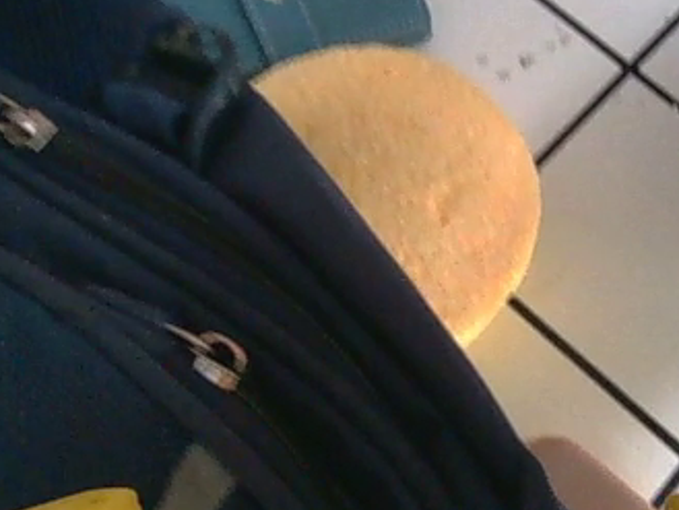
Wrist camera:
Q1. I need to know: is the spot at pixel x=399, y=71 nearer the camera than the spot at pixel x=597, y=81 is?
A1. yes

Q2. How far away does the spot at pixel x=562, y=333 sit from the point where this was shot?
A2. 263 mm

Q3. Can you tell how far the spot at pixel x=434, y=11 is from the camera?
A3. 304 mm

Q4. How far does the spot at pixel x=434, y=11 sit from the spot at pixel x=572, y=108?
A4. 63 mm

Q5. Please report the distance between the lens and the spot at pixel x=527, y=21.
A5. 303 mm

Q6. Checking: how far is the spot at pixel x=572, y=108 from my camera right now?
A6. 291 mm

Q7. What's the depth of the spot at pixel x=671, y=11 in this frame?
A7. 305 mm

